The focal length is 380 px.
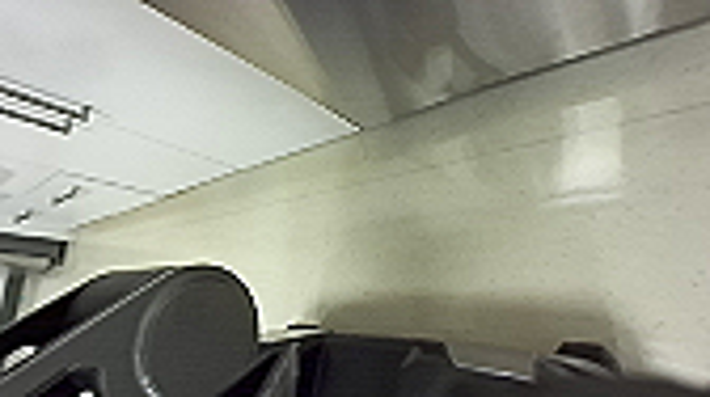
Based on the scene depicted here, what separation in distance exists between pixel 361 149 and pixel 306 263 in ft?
1.14

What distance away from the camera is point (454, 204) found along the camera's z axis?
2.736 ft

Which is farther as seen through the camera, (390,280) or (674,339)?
(390,280)

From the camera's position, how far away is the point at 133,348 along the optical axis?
0.875 ft

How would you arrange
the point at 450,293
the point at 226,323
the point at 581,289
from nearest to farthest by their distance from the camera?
1. the point at 226,323
2. the point at 581,289
3. the point at 450,293

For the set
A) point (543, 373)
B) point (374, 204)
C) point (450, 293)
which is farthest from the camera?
point (374, 204)

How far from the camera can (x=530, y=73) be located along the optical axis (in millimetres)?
786

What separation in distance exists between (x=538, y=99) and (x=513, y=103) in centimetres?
4.9

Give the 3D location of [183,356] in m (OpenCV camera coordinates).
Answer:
(-0.127, 0.119, 0.285)

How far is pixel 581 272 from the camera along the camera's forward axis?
26.54 inches

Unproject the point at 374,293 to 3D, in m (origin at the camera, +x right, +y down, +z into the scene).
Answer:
(0.047, 0.226, 0.901)

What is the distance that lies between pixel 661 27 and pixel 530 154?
0.911 feet

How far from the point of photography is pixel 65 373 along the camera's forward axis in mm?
249

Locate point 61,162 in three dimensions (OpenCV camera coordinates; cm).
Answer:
(-87.1, -10.6, 113.4)

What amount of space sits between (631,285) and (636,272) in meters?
0.02

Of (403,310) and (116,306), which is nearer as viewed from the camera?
(116,306)

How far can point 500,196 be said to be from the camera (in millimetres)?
782

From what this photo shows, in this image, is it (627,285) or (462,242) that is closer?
(627,285)

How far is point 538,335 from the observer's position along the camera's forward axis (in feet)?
2.25

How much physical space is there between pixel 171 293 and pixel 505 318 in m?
0.63

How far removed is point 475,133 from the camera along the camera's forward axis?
2.750 feet

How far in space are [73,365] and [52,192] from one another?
1521 millimetres

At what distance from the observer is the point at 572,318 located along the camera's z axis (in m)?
0.66
